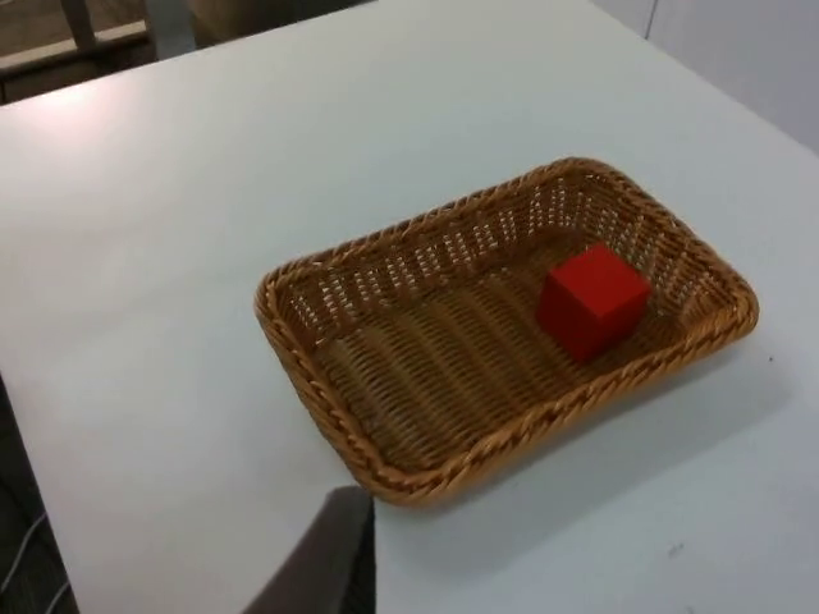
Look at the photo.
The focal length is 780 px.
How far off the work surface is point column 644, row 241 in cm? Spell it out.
Four centimetres
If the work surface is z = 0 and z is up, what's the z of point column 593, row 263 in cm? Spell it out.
Seven centimetres
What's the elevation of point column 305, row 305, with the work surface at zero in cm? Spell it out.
Four centimetres
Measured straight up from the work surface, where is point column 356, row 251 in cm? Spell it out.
Seven centimetres
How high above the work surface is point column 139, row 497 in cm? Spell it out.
Zero centimetres
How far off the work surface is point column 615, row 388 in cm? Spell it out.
Six centimetres
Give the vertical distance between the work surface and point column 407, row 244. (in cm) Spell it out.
Six centimetres
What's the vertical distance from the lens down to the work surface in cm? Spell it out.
Forty-three centimetres
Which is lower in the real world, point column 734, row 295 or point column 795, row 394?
Point column 795, row 394
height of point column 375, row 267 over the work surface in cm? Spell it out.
Five centimetres
